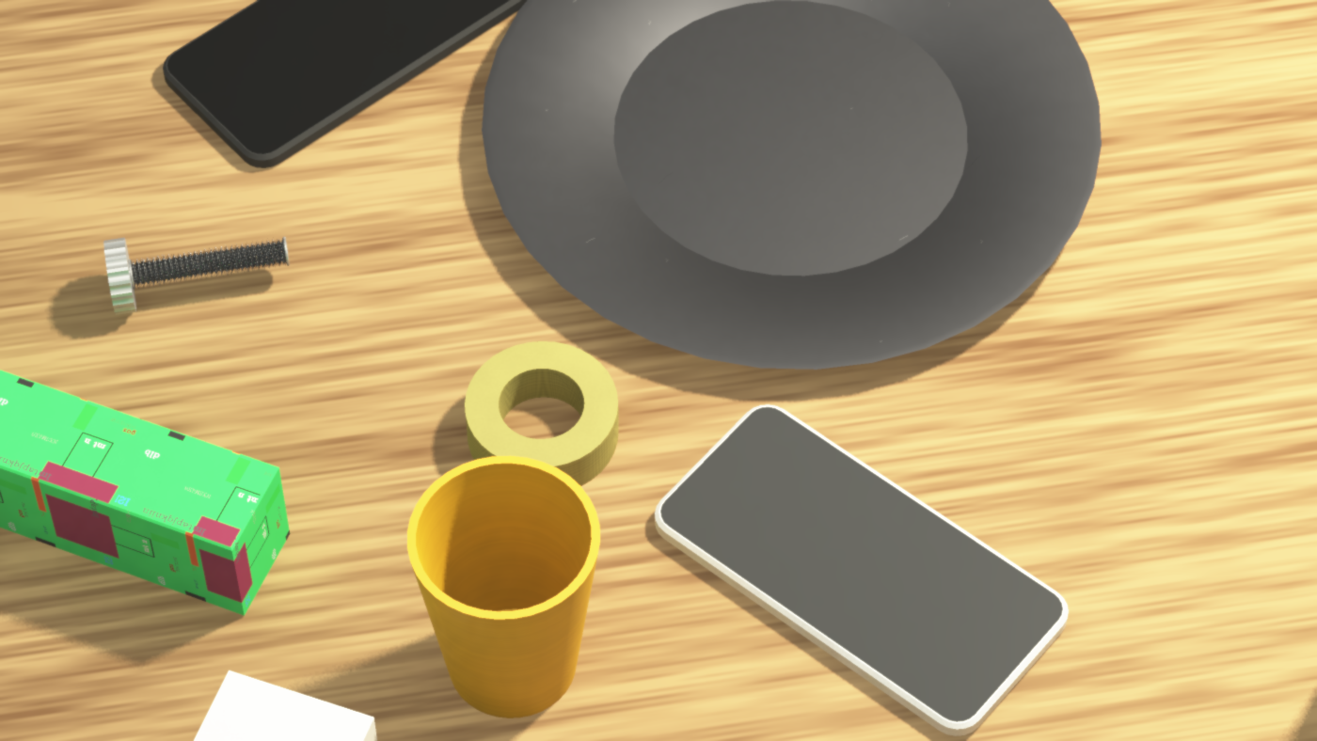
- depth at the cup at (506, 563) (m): 1.24
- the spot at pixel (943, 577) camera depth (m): 1.26
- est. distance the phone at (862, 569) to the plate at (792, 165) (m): 0.19
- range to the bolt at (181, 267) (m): 1.33
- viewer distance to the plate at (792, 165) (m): 1.38
